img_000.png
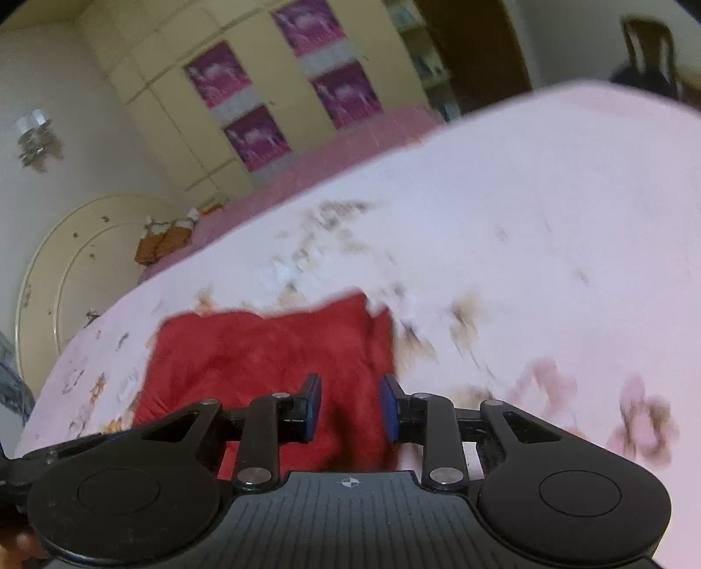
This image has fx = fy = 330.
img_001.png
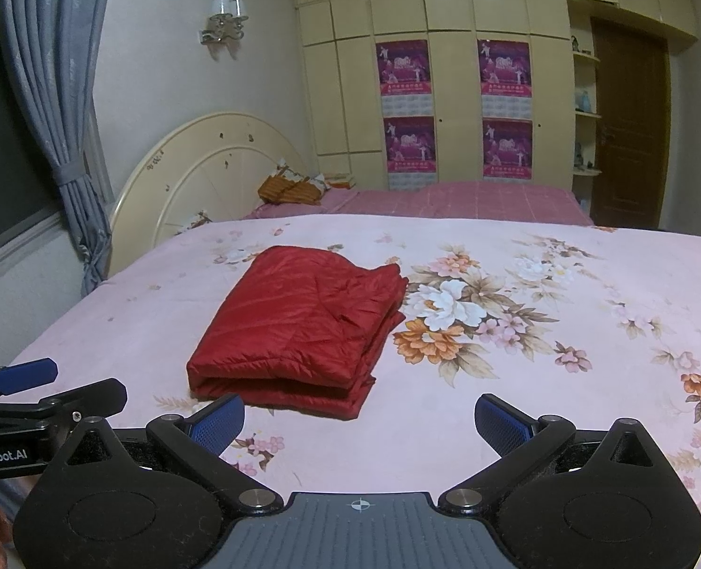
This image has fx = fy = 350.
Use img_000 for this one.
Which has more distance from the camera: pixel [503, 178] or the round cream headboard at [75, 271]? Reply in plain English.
Looking at the round cream headboard at [75, 271] and pixel [503, 178], the one further back is the round cream headboard at [75, 271].

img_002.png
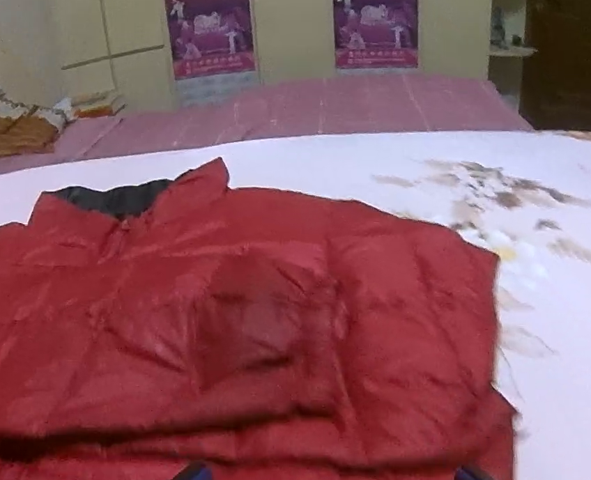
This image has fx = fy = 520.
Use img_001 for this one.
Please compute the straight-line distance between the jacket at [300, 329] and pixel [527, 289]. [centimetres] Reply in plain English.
Straight-line distance, the jacket at [300, 329] to pixel [527, 289]: 31.2 cm.

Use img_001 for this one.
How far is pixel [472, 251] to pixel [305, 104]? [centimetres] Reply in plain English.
Pixel [472, 251] and pixel [305, 104] are 228.1 cm apart.

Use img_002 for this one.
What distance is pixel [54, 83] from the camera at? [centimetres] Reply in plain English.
Relative to the camera, pixel [54, 83] sits at a depth of 215.1 cm.

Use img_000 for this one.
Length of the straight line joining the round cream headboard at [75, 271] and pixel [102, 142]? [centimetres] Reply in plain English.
From the round cream headboard at [75, 271] to pixel [102, 142] it is 98.8 cm.

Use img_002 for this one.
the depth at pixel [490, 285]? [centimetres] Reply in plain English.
The range from the camera to pixel [490, 285] is 30.8 cm.

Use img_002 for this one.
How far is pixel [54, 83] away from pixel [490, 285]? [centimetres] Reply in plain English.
Measured in 3D, the distance from pixel [54, 83] to pixel [490, 285] is 234.4 cm.

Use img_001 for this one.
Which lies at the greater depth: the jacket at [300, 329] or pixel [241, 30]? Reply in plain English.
Of the jacket at [300, 329] and pixel [241, 30], the one with the larger depth is pixel [241, 30].

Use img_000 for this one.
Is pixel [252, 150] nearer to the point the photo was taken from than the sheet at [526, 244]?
No

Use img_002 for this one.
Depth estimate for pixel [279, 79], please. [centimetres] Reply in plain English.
Looking through the camera, pixel [279, 79] is about 230.7 cm away.

